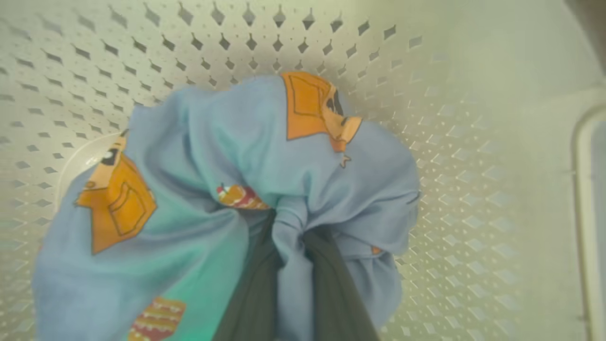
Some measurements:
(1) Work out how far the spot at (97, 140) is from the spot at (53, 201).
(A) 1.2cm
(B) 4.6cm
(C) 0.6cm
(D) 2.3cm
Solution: B
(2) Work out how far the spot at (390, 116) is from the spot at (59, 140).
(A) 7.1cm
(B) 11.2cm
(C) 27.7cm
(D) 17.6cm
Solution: D
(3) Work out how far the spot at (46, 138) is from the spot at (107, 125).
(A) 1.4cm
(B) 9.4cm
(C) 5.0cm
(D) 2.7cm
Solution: D
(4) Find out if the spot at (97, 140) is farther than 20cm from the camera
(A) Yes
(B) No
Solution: B
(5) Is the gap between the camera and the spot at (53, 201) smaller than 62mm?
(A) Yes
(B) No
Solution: B
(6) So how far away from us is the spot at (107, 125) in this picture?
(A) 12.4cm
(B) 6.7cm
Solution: A
